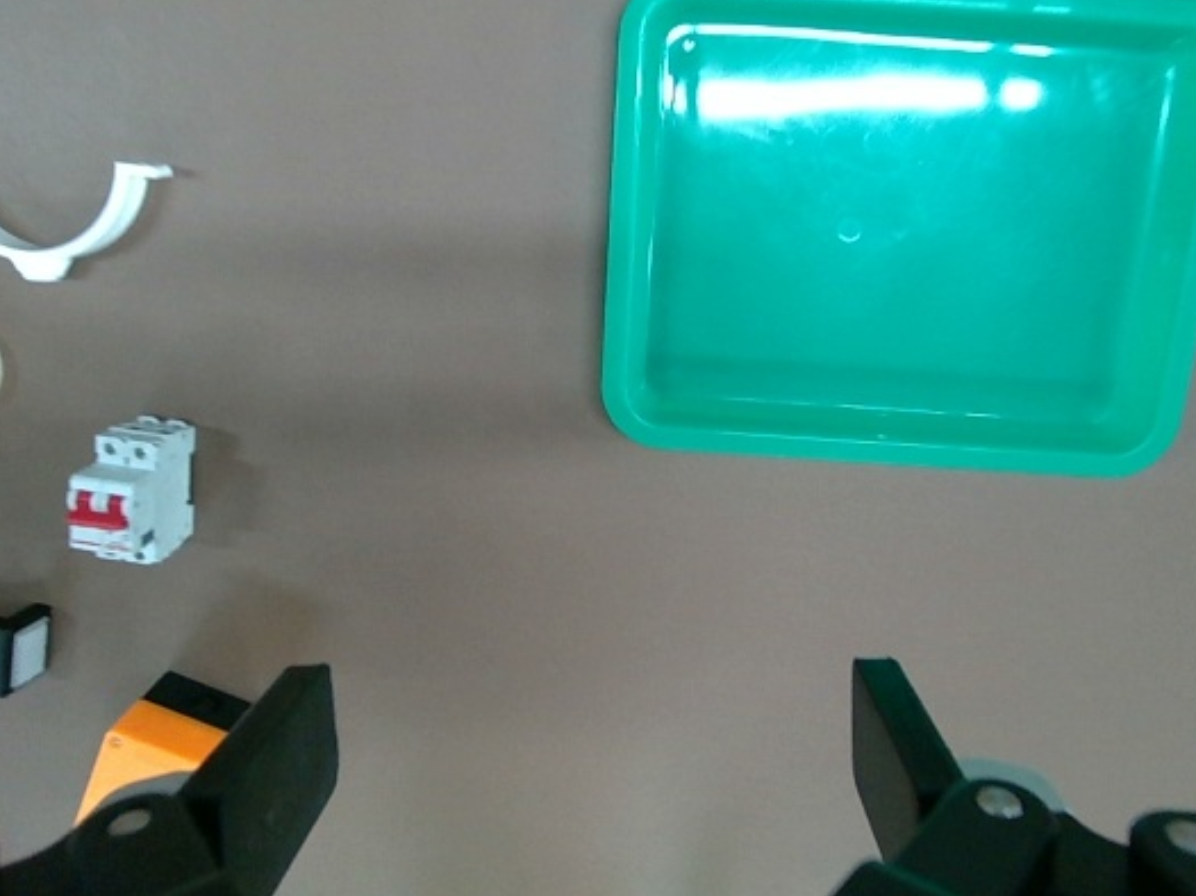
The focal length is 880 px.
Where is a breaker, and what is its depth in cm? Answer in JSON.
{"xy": [128, 501], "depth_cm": 48.6}
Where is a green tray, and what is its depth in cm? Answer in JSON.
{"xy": [915, 210], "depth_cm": 50.2}
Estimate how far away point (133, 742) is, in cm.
51.9
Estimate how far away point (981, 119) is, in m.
0.490
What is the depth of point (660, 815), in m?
0.596
